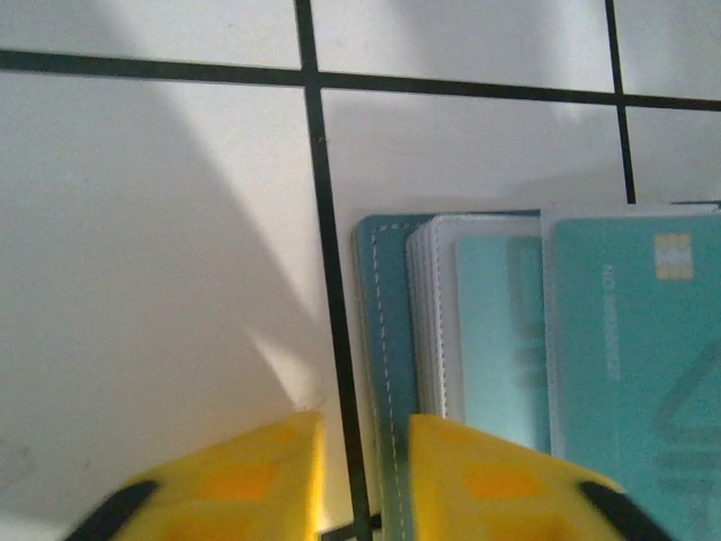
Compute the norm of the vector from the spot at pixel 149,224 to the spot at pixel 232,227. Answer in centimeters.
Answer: 1.6 cm
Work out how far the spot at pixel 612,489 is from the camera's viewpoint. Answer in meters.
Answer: 0.062 m
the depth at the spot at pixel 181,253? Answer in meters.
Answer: 0.087 m
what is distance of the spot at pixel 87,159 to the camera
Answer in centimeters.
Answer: 8.1 cm
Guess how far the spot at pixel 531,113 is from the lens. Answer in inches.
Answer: 4.8 in
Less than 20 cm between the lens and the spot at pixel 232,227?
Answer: yes
